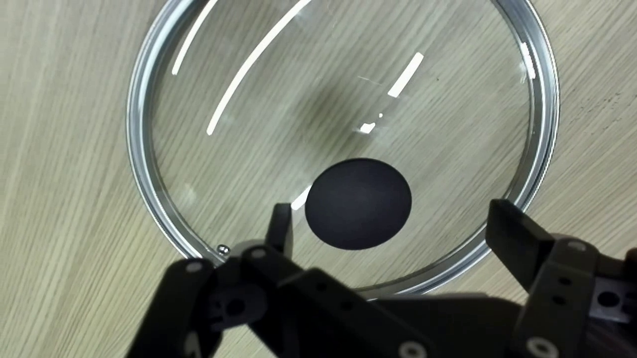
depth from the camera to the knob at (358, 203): 0.19 m
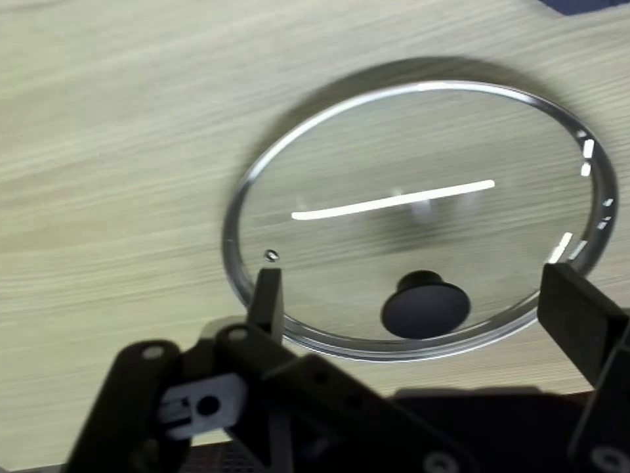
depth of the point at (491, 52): 0.26 m
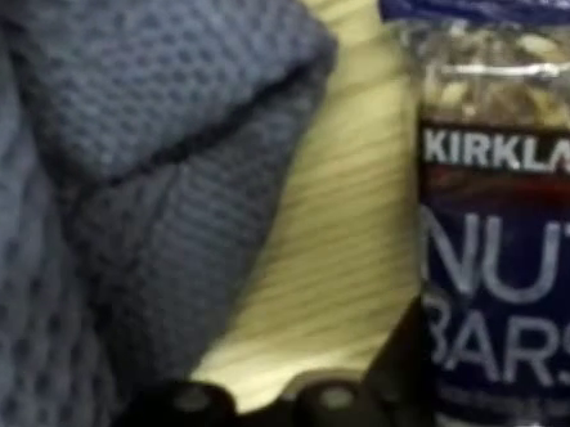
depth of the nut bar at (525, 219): 0.14 m
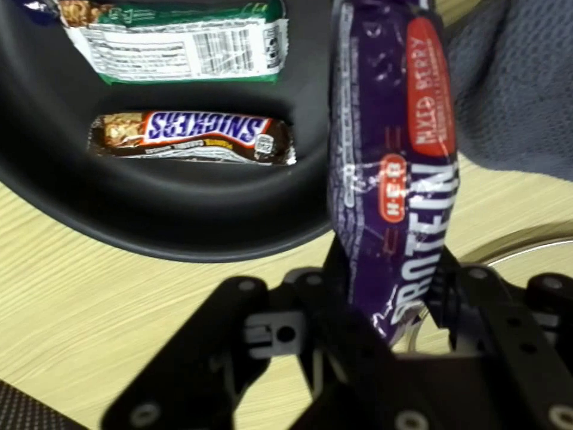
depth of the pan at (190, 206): 0.34 m
